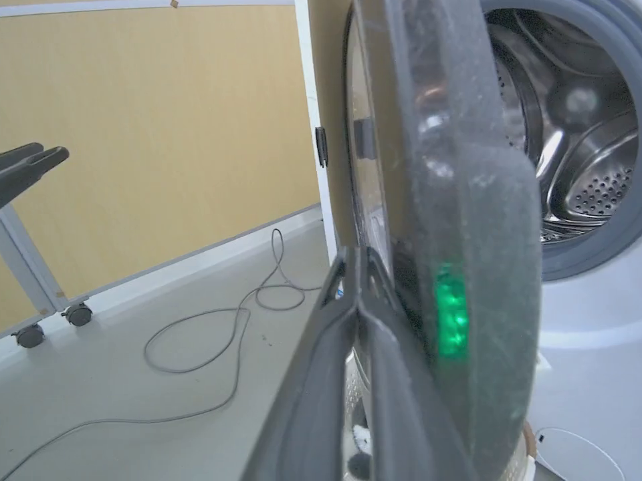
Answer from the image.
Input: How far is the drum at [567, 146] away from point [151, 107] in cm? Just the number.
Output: 101.6
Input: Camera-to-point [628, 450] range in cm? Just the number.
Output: 35.0
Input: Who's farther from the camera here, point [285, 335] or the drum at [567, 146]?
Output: point [285, 335]
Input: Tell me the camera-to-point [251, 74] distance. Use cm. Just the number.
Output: 105.3
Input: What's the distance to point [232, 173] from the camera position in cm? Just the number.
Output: 114.0
